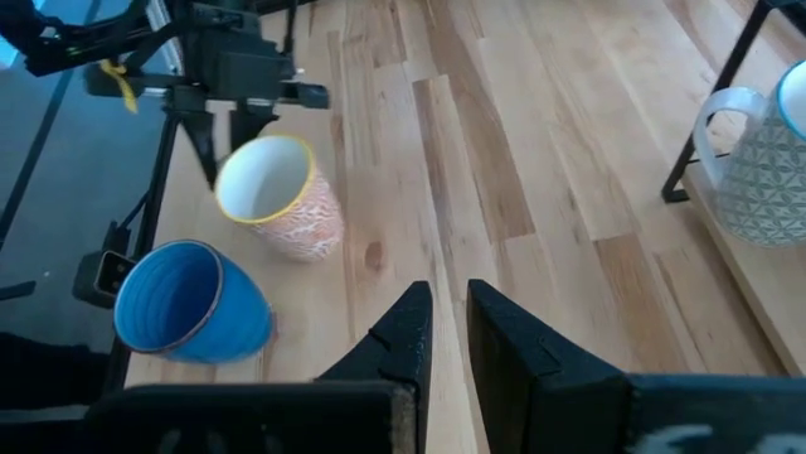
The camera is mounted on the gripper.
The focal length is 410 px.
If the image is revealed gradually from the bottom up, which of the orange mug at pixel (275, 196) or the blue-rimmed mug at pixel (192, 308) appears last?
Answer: the orange mug
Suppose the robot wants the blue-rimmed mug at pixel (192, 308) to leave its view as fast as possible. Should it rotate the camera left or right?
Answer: right
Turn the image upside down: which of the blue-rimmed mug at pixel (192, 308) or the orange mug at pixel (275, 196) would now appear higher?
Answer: the blue-rimmed mug
